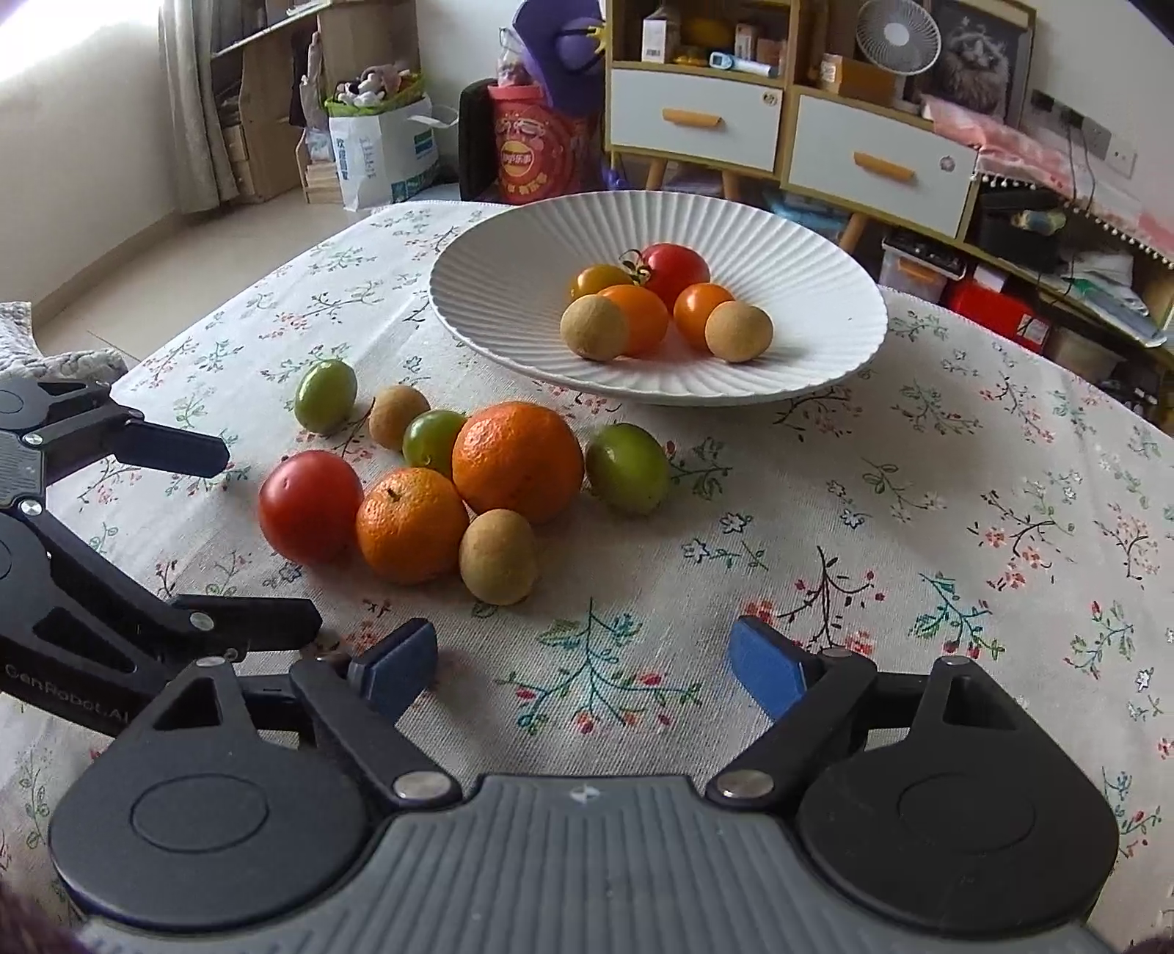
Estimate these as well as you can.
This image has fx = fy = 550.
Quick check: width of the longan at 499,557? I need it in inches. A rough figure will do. ~1 in
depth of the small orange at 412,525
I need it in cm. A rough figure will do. ~15 cm
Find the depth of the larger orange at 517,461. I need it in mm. ~159 mm
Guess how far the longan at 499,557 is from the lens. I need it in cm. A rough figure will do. ~15 cm
